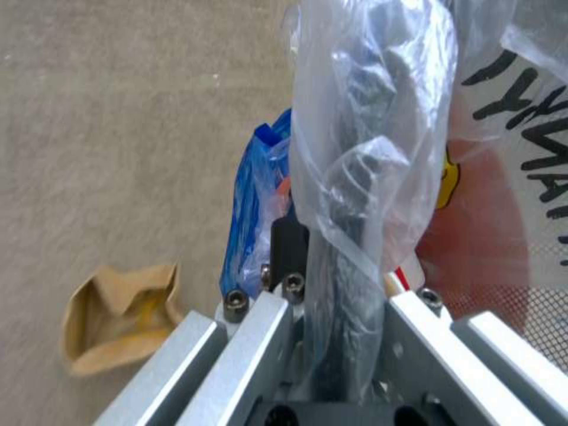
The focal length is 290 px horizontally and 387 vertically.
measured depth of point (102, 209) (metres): 0.46
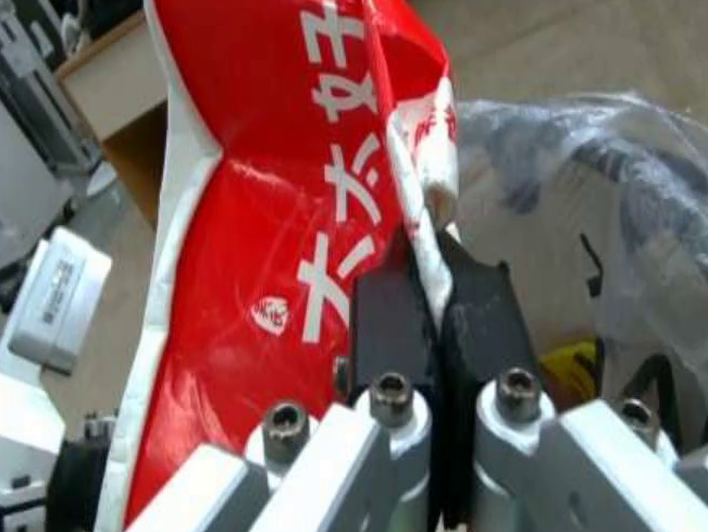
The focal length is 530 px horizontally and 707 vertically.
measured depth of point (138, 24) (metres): 1.31
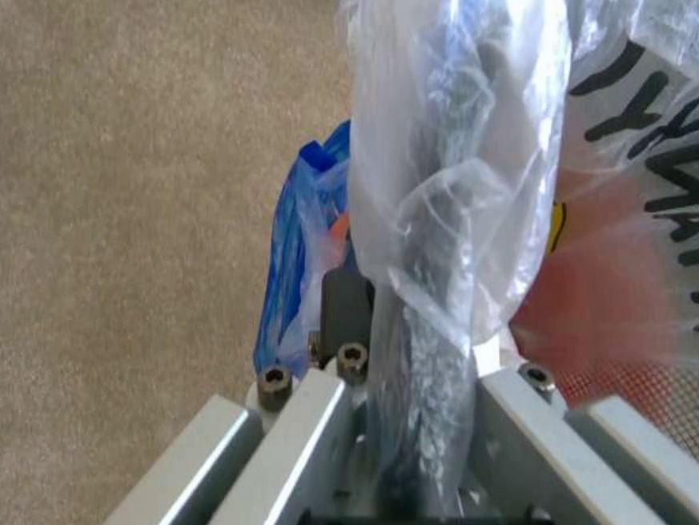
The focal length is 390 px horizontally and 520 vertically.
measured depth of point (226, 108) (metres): 0.59
